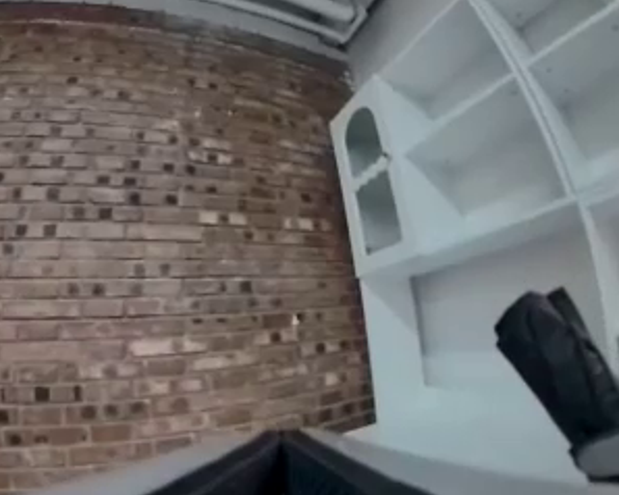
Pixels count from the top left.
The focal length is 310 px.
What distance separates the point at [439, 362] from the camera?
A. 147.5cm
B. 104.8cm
B.
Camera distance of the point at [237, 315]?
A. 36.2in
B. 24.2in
A.
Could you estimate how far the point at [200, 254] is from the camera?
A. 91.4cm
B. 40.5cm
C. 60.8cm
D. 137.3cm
A.
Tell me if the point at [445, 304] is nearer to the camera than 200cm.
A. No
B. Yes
B.
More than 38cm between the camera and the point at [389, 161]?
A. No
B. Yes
B.
